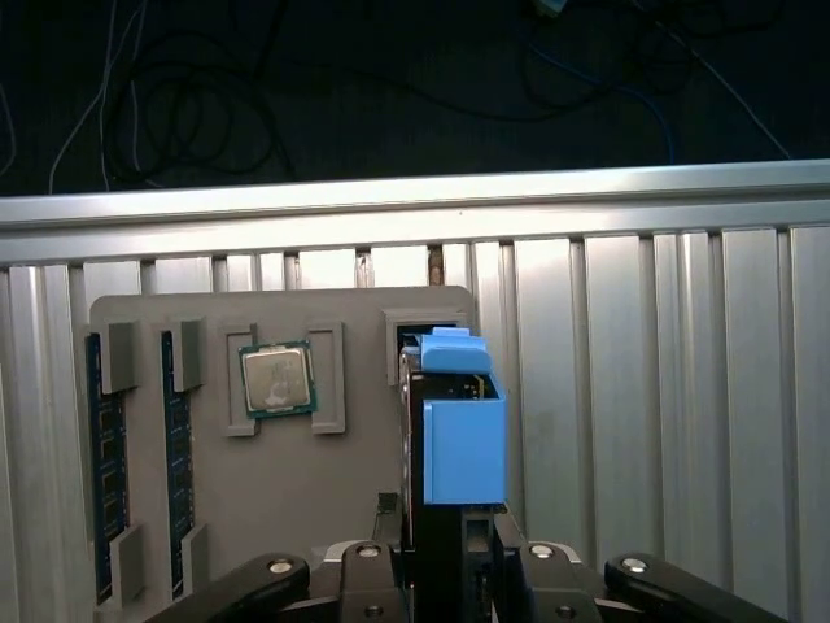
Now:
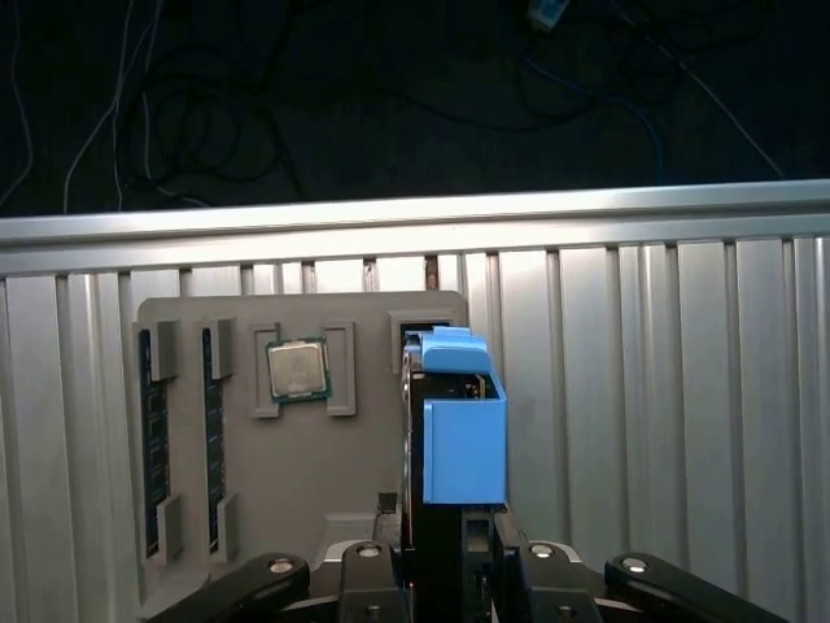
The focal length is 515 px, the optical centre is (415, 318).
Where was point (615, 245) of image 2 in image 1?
[649, 233]
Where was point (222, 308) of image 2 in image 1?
[188, 307]
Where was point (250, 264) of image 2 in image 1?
[224, 254]
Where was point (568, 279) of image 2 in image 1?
[594, 272]
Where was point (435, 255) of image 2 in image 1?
[439, 244]
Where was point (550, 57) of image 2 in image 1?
[557, 43]
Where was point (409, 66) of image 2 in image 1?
[409, 53]
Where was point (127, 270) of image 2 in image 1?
[80, 262]
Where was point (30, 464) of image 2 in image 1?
out of view
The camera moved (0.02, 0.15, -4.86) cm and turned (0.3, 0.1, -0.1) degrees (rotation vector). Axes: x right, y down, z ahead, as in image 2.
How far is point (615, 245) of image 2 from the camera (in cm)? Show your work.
Same point in image 1: (649, 233)
Lens distortion: small
Corrected for the turn = (649, 233) rotated by (-0.3, -0.1, 0.1) degrees = (648, 236)
Parallax in x = 648 - 615 = 33 px
Pixels from centre = 648 - 415 = 233 px
Depth = (focal length * move right - pixels from centre * move ahead) / parallax = (515 * 0.02 - 233 * (-4.86)) / 33 = (10.3 - (-1132.38)) / 33 = 1142.68 / 33 = 34.6 cm
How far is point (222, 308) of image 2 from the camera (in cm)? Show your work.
Same point in image 1: (188, 307)
Lens distortion: small
Corrected for the turn = (188, 307) rotated by (-0.3, -0.1, 0.1) degrees = (187, 309)
Parallax in x = 187 - 222 = -35 px
Pixels from centre = 187 - 415 = -228 px
Depth = (focal length * move right - pixels from centre * move ahead) / parallax = (515 * 0.02 - (-228) * (-4.86)) / (-35) = (10.3 - 1108.08) / (-35) = -1097.78 / (-35) = 31.4 cm
